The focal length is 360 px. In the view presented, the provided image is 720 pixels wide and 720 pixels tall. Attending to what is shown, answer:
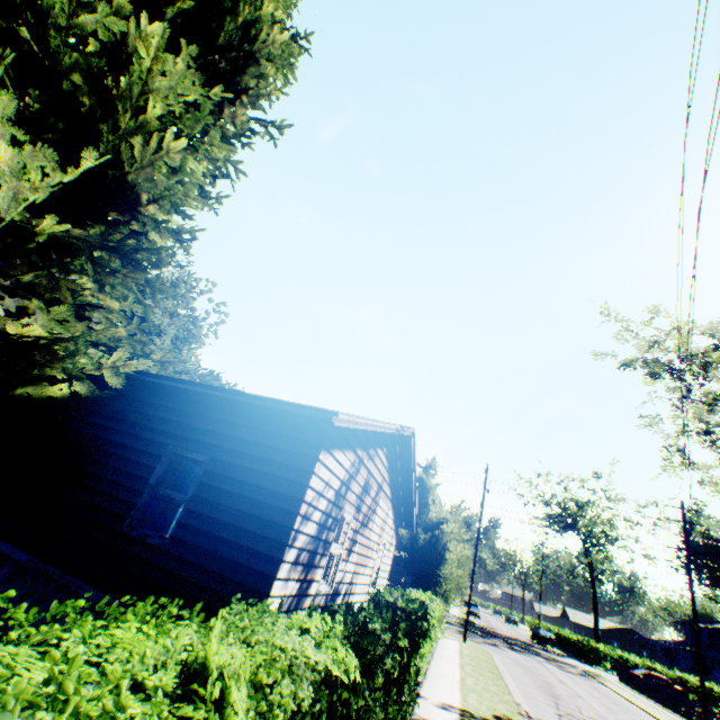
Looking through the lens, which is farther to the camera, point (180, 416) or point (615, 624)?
point (615, 624)

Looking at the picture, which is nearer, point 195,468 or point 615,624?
point 195,468

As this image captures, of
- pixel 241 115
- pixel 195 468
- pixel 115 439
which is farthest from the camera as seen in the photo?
pixel 195 468

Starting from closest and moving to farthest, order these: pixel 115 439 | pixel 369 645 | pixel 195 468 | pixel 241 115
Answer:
pixel 369 645, pixel 115 439, pixel 241 115, pixel 195 468

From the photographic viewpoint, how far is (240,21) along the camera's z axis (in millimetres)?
9734

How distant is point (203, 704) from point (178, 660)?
318mm

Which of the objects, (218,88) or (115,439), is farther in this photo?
(218,88)

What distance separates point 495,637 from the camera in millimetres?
35406

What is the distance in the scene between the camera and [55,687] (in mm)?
1395

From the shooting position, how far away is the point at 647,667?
40062 millimetres

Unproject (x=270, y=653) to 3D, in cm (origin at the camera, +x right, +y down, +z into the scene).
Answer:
(-71, 232, 285)

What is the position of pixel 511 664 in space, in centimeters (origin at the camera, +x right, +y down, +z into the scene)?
(917, 1844, 2181)

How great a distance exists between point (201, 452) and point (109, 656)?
4.92 m

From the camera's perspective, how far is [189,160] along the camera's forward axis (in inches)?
305

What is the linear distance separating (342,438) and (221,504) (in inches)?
97.1

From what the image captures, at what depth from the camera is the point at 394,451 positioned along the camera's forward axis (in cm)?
1191

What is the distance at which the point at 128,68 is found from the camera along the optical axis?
249 inches

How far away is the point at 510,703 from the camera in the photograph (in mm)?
12258

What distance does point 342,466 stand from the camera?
24.5 ft

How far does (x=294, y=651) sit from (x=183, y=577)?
3.65 metres

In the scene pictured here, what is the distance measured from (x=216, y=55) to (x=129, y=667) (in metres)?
12.7

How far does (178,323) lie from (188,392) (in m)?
28.2

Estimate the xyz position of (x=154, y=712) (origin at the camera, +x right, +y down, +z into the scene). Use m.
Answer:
(-0.98, 1.68, 1.71)
